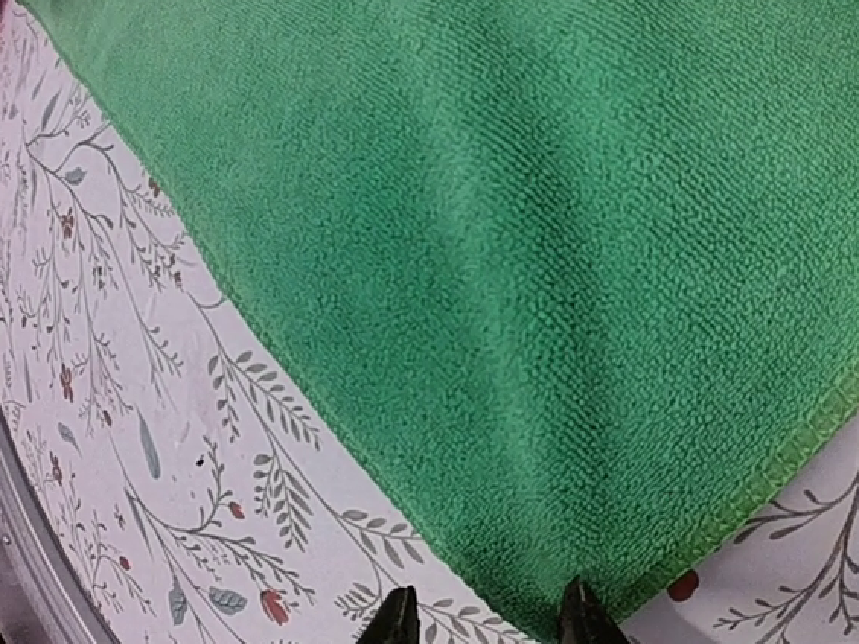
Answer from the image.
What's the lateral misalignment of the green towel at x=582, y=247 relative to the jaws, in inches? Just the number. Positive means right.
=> 0.6
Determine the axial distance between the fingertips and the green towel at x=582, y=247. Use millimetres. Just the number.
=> 19
